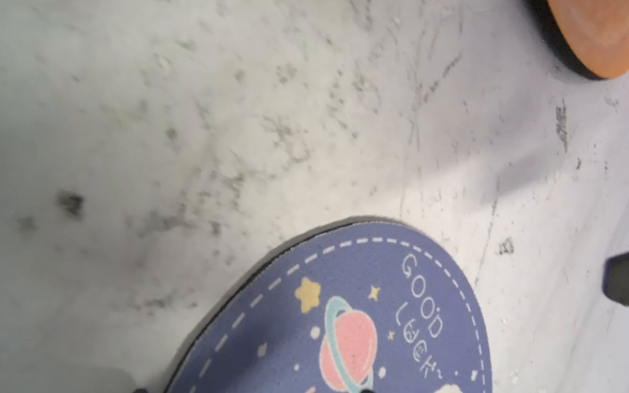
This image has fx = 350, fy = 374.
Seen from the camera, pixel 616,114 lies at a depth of 26.8 centimetres.
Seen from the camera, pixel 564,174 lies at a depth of 22.5 centimetres.
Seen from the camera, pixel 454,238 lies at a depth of 16.4 centimetres.
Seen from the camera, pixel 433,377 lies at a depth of 15.7 centimetres.
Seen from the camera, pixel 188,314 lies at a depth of 9.2 centimetres.
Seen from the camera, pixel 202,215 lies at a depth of 9.4 centimetres.
